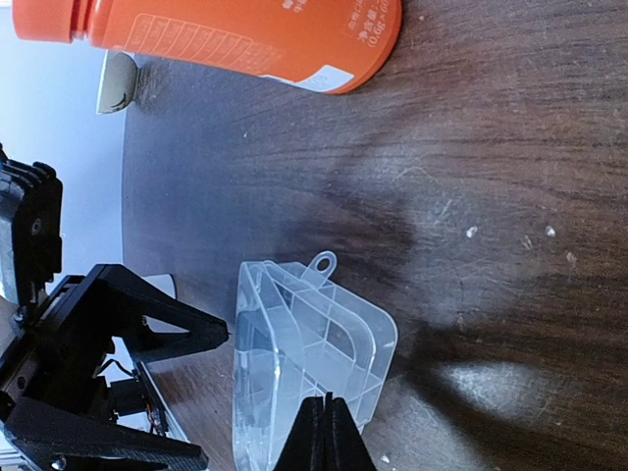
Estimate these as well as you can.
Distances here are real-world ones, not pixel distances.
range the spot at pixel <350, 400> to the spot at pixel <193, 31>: 5 inches
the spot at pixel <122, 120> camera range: 23 inches
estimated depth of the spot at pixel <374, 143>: 4 inches
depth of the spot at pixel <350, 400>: 4 inches
